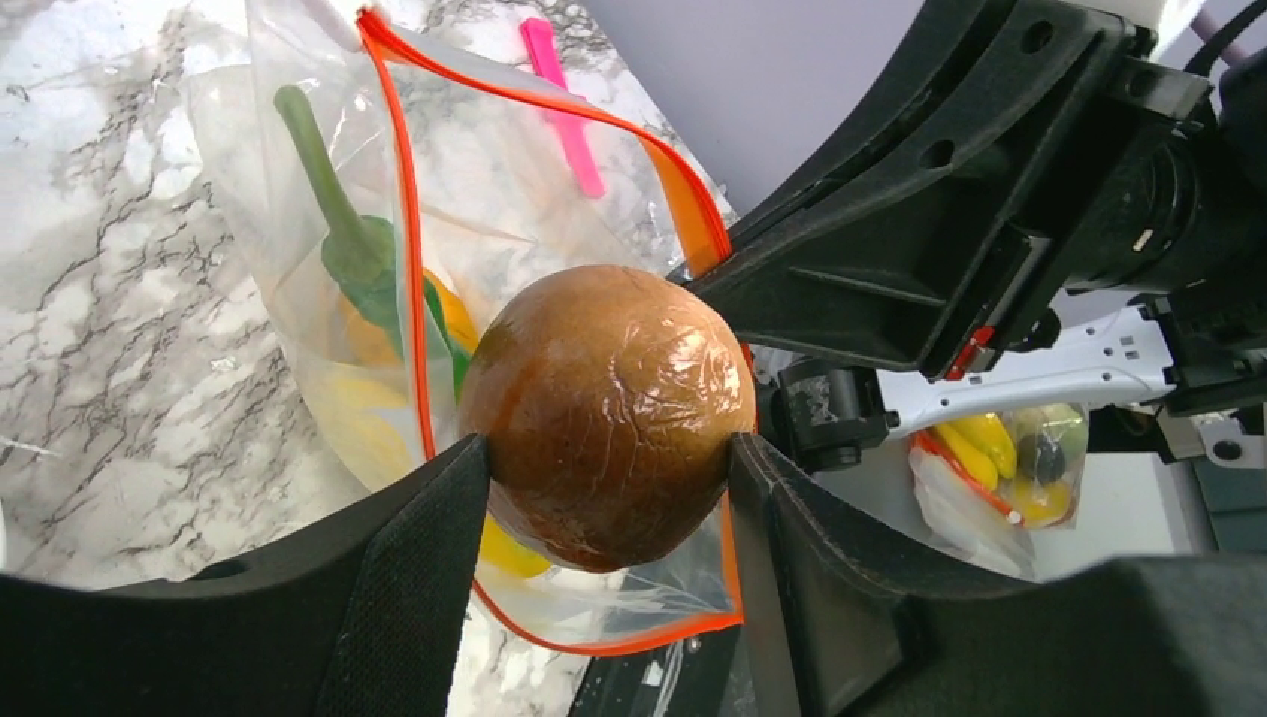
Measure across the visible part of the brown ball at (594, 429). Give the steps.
True size ~ 6.5 cm
Opposite edges: (535, 548), (669, 281)
Size in the image = sqrt((669 - 535)**2 + (548 - 281)**2) = 299 px
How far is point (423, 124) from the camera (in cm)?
44.3
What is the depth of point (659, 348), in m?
0.133
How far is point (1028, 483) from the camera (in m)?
0.846
